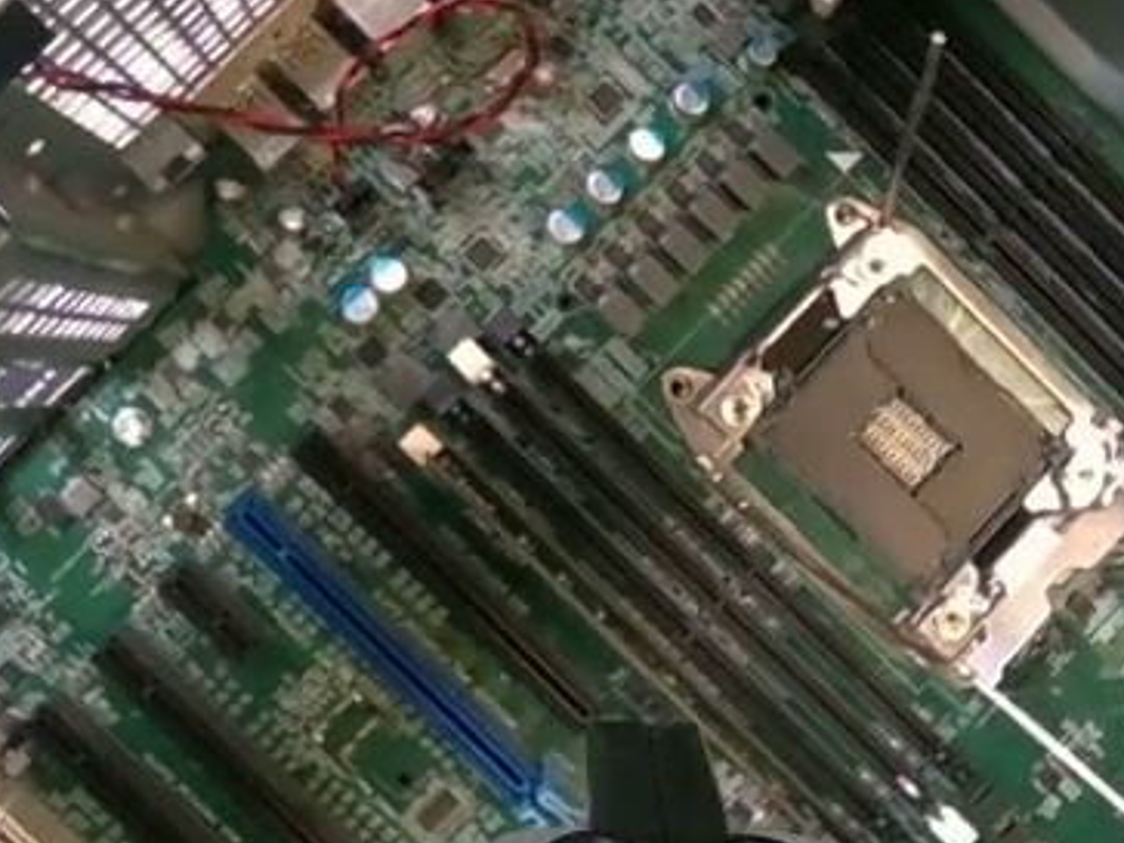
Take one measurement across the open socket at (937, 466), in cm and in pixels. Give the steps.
True size ≈ 8.7 cm
Endpoints: (776, 318), (1060, 580)
Size in the image = √((1060 - 776)² + (580 - 318)²) = 386 px
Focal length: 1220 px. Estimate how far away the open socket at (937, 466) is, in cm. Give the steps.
Distance from the camera = focal length × true size / size in the image = 1220 × 8.7 / 386 = 27.5 cm
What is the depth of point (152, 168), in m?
0.25
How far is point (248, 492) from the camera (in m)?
0.27
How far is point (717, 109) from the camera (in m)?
0.28
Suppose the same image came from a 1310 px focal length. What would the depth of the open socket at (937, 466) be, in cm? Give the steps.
Distance from the camera = focal length × true size / size in the image = 1310 × 8.7 / 386 = 29.5 cm
